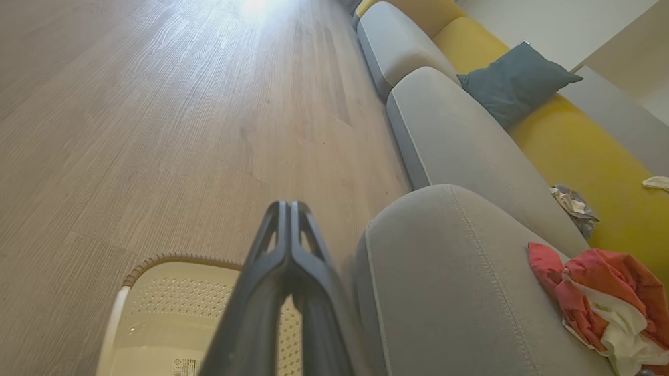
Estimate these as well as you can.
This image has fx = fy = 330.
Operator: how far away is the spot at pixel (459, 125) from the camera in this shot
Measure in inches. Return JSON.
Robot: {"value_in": 51.6}
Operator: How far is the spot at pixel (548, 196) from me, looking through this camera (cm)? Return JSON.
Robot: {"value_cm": 120.5}
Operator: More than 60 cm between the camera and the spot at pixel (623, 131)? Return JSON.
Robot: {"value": true}
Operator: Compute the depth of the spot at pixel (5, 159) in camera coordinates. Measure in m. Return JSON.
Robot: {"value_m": 0.449}
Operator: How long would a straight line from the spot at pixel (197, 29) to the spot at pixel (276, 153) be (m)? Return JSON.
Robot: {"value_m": 0.562}
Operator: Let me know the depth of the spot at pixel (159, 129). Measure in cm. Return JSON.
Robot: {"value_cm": 69.3}
